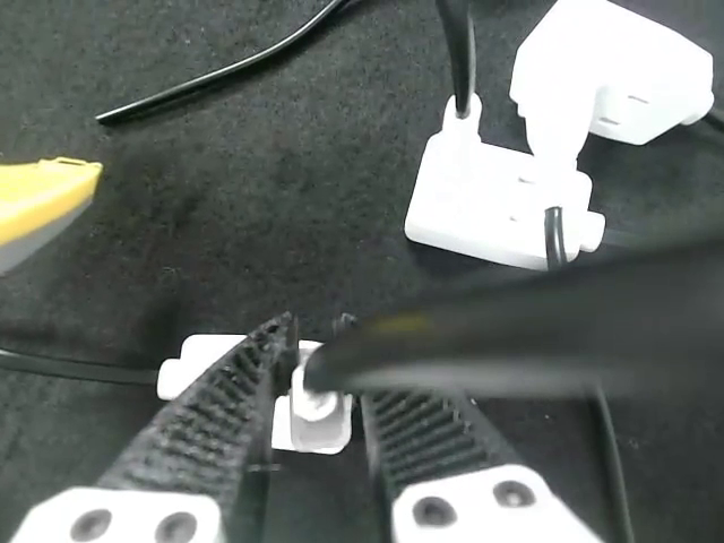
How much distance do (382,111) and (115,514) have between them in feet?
0.454

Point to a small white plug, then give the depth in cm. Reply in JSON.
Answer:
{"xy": [311, 413], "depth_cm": 11.3}

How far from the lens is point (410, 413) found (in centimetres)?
9.5

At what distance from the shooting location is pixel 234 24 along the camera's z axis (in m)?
0.182

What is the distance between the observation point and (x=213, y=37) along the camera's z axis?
0.596 feet

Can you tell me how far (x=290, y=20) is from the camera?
7.11 inches

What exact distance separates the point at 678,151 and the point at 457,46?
106mm

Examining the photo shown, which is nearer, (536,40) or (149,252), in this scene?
(536,40)

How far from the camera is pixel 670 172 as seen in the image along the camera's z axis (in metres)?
0.161

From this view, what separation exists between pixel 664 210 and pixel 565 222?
0.045 metres

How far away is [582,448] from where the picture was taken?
0.488 ft

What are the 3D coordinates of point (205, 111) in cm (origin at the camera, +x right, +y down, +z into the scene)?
(-5.1, -5.2, 17.7)

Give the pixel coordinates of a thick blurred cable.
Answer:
(543,328)

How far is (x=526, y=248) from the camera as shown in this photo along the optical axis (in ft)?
0.472

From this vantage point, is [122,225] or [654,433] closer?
[654,433]

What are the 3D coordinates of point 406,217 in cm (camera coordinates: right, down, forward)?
(1.6, -1.4, 15.7)

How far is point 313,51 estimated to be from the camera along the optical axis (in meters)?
0.178

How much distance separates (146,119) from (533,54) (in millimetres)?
127

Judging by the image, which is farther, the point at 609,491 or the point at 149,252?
the point at 149,252
